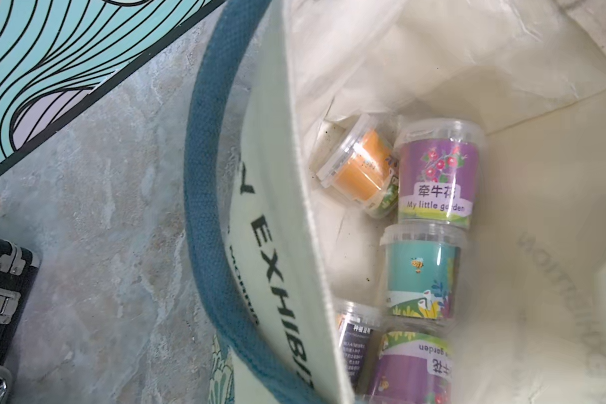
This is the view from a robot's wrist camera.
After a horizontal flip of this frame, like a selfie preview, where would the cartoon-lidded jar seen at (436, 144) appear: left or right?
left
Would cropping away the right half of this picture keep the cartoon-lidded jar in view?
no
